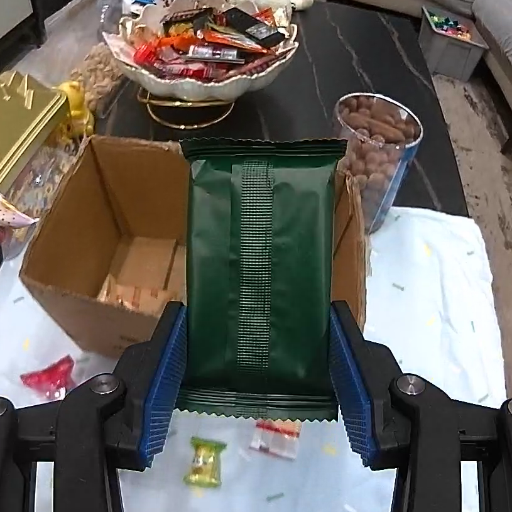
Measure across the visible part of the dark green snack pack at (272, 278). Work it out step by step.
Real size ~ 4.4 cm
Edges: (185, 277), (331, 280)
Apparent size = sqrt((331 - 185)**2 + (280 - 277)**2) = 146 px
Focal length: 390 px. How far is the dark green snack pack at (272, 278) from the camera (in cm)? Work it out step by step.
Distance from the camera = focal length * real size / apparent size = 390 * 4.4 / 146 = 11.8 cm
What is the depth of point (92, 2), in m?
0.534
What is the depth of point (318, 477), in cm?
28.0
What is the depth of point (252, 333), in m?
0.112
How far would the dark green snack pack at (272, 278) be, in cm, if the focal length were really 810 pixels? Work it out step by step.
Distance from the camera = focal length * real size / apparent size = 810 * 4.4 / 146 = 24.4 cm
